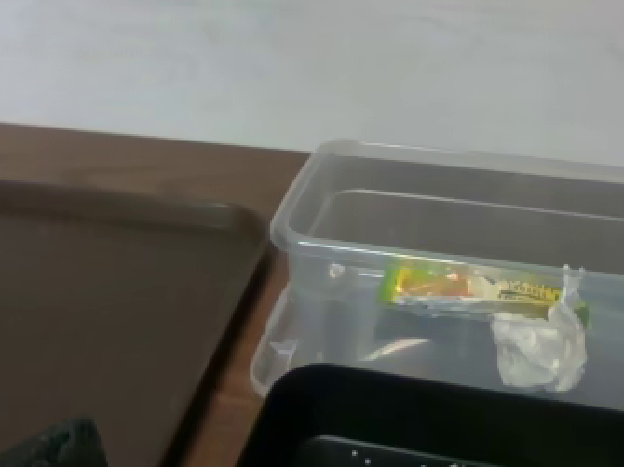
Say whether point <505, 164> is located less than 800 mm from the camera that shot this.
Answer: yes
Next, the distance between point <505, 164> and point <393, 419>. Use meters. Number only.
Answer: 0.176
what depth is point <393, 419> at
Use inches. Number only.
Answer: 11.2
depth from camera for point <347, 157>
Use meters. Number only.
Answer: 0.364
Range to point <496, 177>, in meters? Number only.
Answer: 0.364
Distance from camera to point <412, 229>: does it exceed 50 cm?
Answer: no
